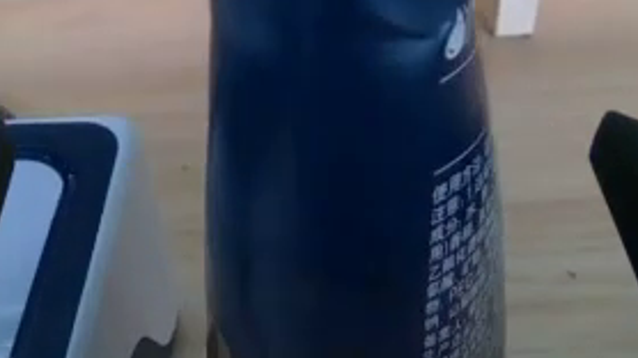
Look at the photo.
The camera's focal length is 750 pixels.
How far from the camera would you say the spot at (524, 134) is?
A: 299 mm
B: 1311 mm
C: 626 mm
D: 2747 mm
A
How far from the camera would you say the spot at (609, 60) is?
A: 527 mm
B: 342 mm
B
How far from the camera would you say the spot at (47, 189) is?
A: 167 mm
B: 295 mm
A
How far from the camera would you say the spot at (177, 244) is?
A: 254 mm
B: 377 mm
A
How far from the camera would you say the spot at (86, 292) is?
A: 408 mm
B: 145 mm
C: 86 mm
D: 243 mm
B
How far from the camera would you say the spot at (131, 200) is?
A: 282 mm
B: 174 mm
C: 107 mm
B
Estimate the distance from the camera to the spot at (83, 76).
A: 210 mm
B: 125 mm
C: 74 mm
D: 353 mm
D
